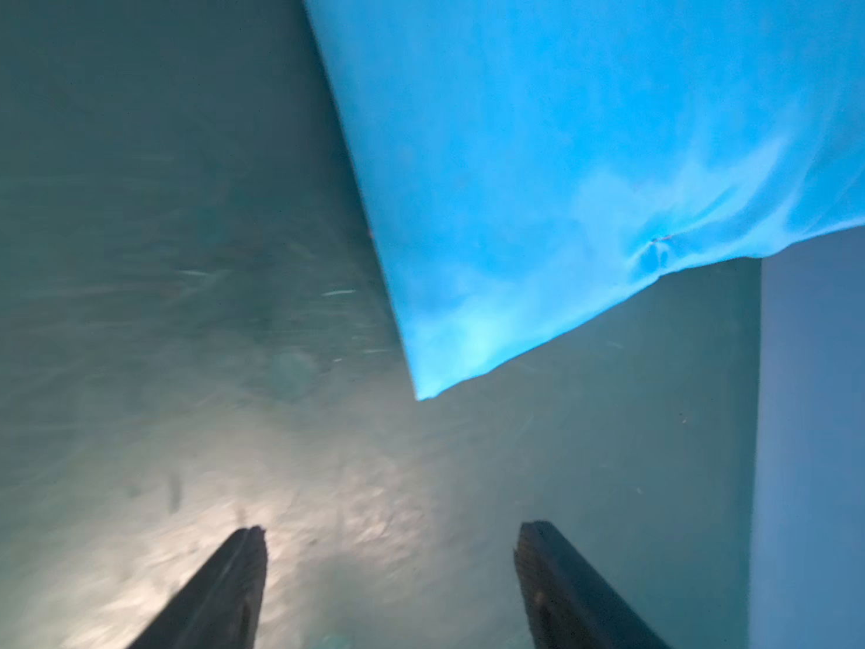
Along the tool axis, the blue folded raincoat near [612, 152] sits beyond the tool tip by 7.7 cm.
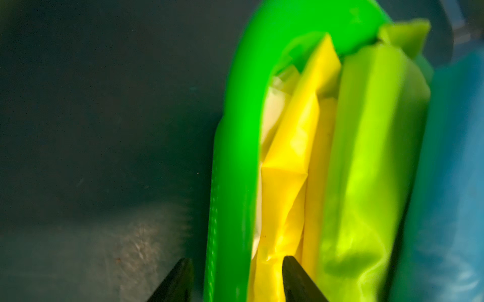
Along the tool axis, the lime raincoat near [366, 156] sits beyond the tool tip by 1.8 cm.
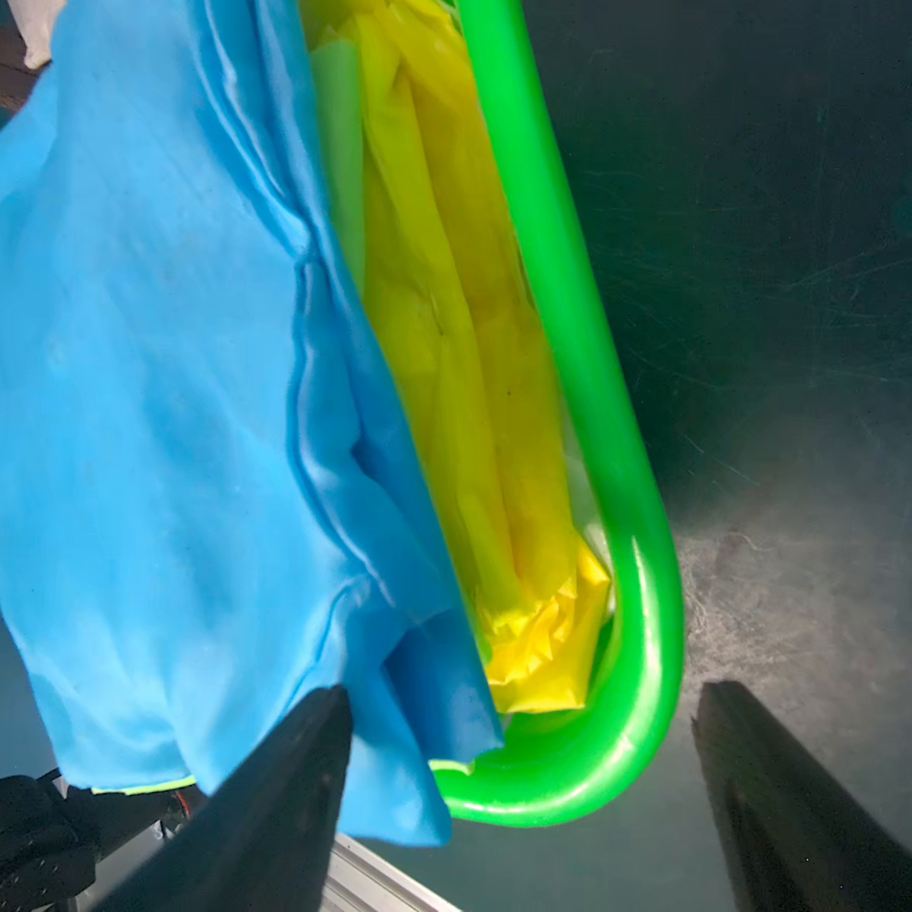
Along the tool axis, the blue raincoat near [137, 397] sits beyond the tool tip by 5.6 cm.
